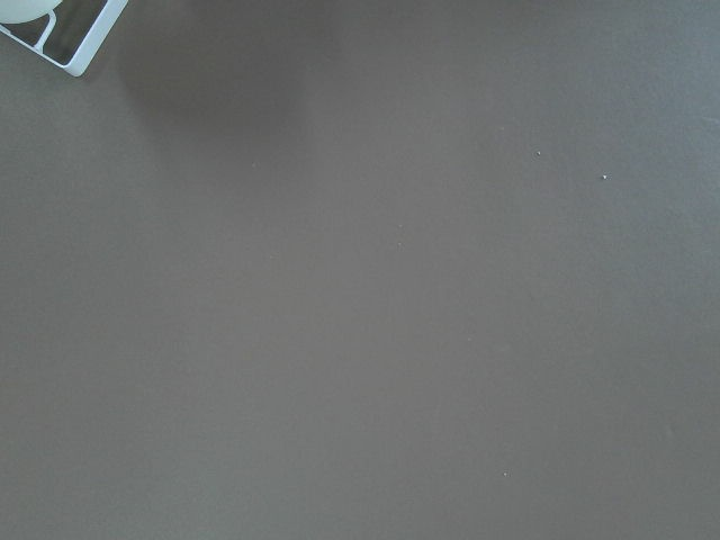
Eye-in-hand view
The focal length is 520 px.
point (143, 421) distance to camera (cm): 32.9
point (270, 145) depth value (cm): 33.1
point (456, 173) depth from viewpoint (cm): 32.4
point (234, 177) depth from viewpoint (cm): 33.1
